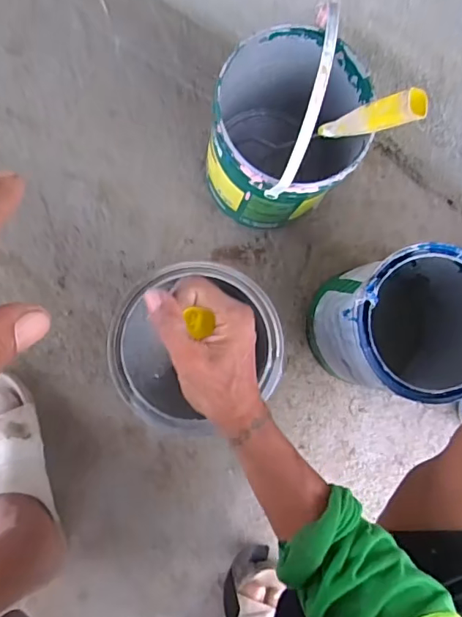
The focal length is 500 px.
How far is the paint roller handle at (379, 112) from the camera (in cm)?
50.5
